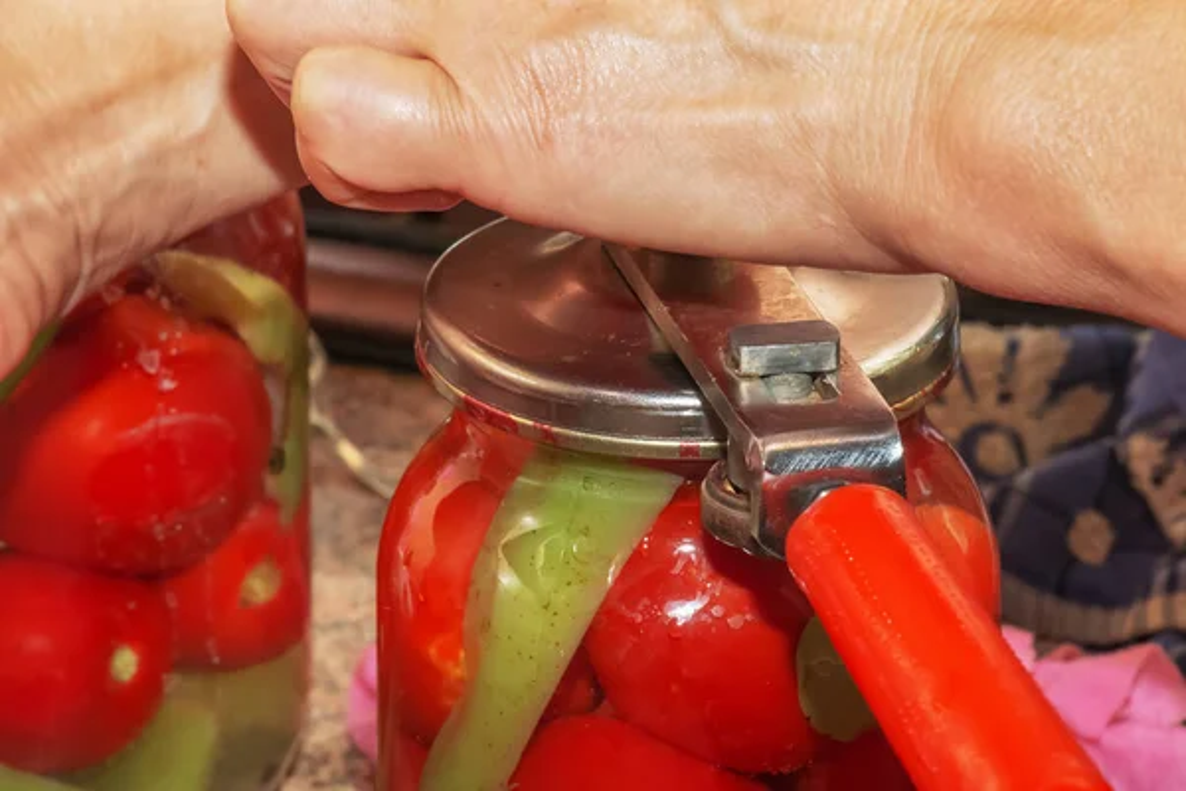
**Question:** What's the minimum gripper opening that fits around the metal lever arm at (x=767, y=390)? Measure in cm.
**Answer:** ~2.1 cm

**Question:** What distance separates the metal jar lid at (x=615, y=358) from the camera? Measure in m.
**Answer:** ~0.400 m

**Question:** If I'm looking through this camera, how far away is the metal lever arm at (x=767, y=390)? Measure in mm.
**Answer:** ~379 mm

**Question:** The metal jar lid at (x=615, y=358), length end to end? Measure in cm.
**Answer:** ~8.9 cm

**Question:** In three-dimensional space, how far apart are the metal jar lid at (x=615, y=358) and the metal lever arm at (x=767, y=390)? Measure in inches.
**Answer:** ~1.2 in

